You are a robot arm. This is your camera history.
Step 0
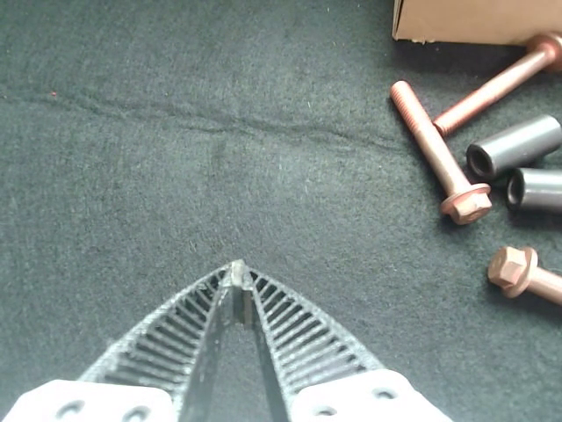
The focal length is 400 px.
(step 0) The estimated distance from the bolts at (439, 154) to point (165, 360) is 129 mm.
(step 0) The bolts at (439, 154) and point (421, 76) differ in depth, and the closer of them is the bolts at (439, 154).
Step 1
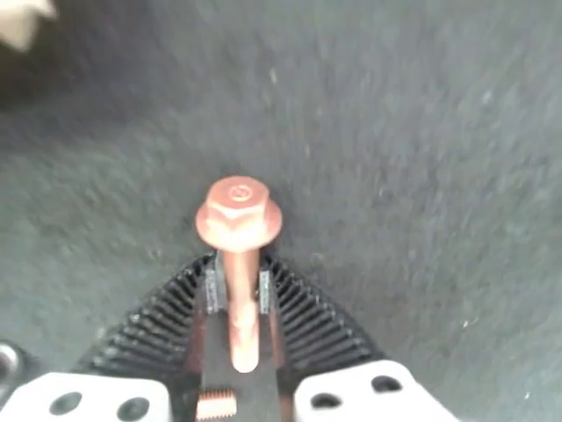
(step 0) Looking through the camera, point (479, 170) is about 166 mm away.
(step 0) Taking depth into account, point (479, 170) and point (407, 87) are 48 mm apart.
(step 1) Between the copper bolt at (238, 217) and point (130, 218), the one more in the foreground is the copper bolt at (238, 217).
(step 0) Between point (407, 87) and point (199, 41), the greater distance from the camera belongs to point (199, 41).
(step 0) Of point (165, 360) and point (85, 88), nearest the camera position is point (165, 360).
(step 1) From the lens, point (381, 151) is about 105 mm away.
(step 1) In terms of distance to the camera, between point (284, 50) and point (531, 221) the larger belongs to point (531, 221).
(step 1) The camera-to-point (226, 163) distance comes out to 108 mm.
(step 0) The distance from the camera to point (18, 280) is 166 mm.
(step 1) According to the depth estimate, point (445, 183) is 109 mm from the camera.
